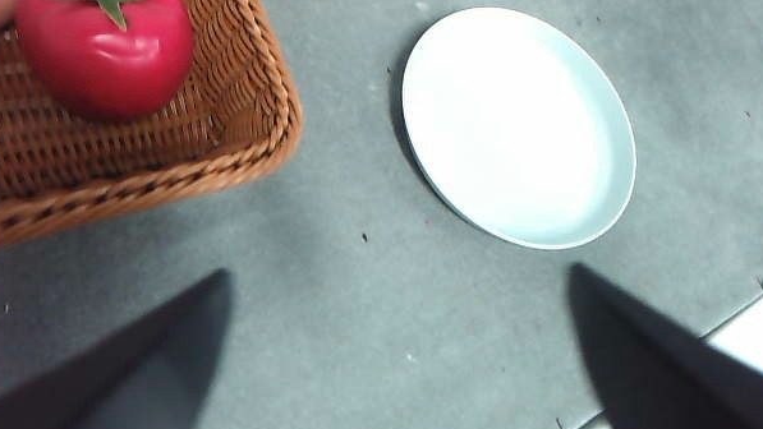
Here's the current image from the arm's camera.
Operator: To reach the tomato at 104,26, how far do I go left or right, up or down, forward or back?
Options: right: 134 millimetres; up: 29 millimetres; forward: 157 millimetres | right: 134 millimetres; down: 29 millimetres; forward: 157 millimetres | left: 134 millimetres; down: 29 millimetres; forward: 157 millimetres | left: 134 millimetres; up: 29 millimetres; forward: 157 millimetres
Robot: left: 134 millimetres; up: 29 millimetres; forward: 157 millimetres
Operator: Please report the distance between the fingertips and the wicker basket at 58,170.
Options: 248 millimetres | 414 millimetres
Robot: 248 millimetres
